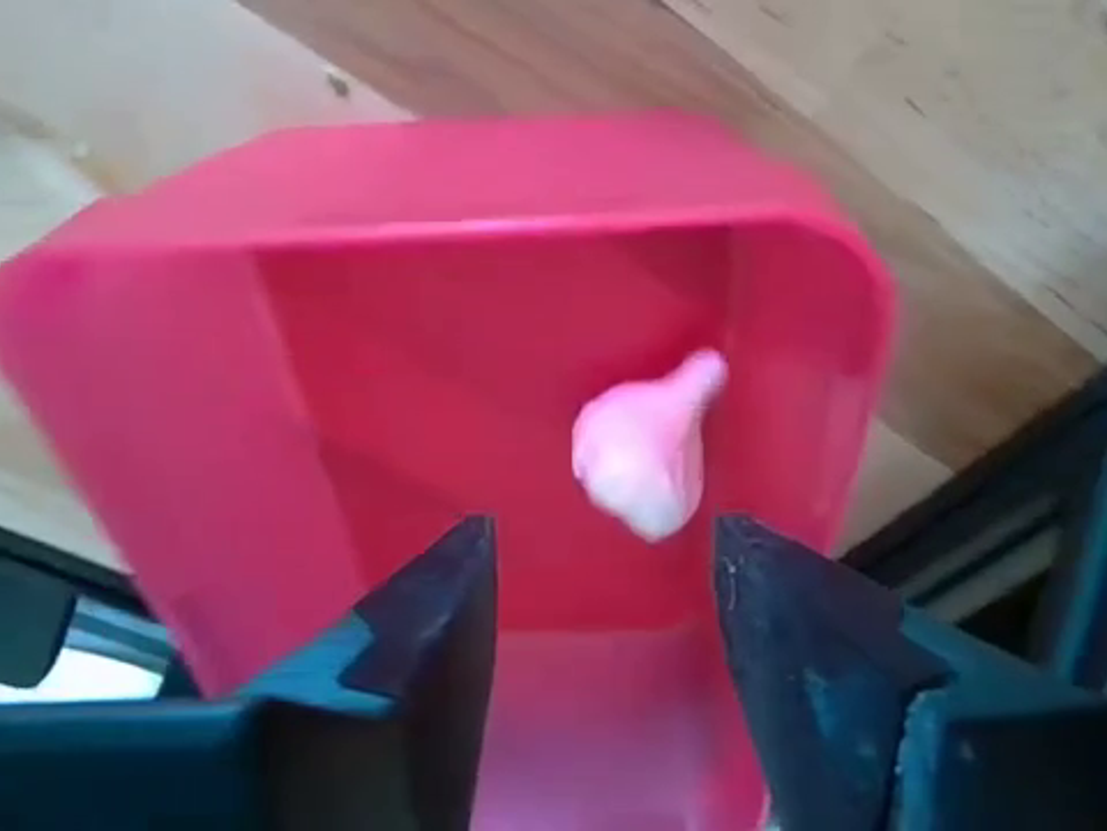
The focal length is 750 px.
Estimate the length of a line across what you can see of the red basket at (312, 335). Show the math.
Physical size ≈ 12.3 cm
Edge pixels: (70, 473), (854, 473)
Size in pixels = 854 - 70 = 784 px
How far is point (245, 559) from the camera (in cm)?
16.9
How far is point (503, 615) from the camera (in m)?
0.25
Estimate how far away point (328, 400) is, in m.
0.19
